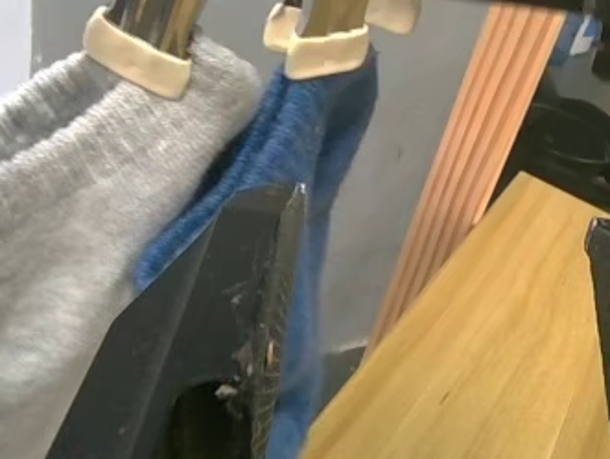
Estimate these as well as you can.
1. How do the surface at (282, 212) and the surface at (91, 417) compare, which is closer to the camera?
surface at (91, 417)
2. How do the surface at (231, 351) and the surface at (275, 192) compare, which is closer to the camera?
surface at (231, 351)
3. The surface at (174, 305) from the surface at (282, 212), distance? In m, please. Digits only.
0.018
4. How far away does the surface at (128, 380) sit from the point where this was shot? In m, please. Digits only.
0.065
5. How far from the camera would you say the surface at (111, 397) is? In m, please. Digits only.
0.064
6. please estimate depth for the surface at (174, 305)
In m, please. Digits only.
0.072
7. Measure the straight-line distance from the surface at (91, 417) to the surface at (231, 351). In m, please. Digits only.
0.012
